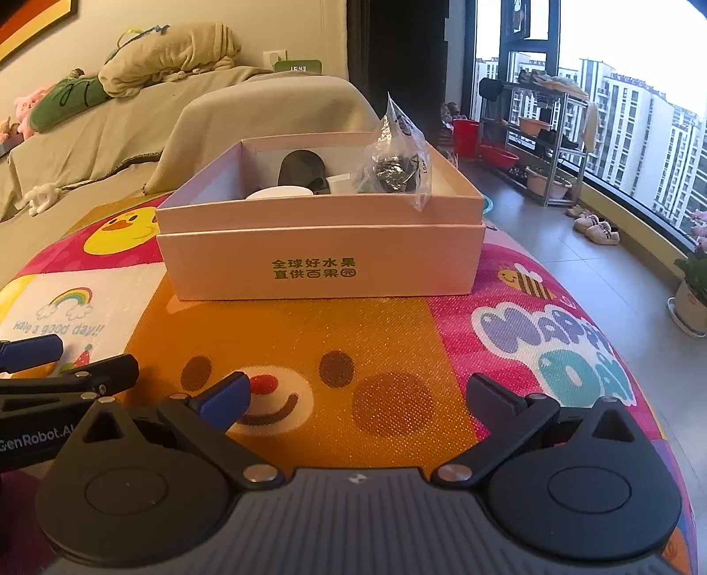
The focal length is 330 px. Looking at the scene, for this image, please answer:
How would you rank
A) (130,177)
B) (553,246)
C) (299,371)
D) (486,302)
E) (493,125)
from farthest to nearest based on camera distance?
(493,125), (553,246), (130,177), (486,302), (299,371)

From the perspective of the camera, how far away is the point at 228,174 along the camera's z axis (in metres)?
0.28

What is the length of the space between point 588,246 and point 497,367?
1.72 m

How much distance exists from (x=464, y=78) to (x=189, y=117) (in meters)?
3.55

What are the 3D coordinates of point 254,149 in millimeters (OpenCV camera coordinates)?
(-112, -162, 319)

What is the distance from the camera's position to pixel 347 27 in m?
0.56

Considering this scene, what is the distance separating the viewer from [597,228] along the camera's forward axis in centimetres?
143.2

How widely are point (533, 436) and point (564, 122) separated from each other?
6.853 feet

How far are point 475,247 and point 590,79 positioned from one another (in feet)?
8.46

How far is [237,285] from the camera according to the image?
0.20 metres

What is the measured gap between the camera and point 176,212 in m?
0.17

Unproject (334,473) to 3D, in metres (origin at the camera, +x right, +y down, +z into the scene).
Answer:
(-0.004, 0.033, 0.056)

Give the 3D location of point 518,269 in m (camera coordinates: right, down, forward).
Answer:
(0.129, -0.024, 0.241)

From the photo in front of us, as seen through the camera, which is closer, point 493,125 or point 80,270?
point 80,270

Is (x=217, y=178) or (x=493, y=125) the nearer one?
(x=217, y=178)

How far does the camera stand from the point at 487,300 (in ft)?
0.68

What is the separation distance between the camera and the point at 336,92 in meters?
0.38

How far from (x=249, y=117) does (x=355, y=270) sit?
1.081 feet

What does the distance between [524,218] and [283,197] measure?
70.67 inches

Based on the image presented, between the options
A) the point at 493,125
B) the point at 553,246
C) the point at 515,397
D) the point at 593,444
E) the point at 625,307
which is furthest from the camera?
the point at 493,125

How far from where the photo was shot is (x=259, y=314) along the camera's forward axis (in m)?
0.20

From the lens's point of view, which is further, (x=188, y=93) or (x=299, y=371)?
(x=188, y=93)

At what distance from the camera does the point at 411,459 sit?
0.12 meters
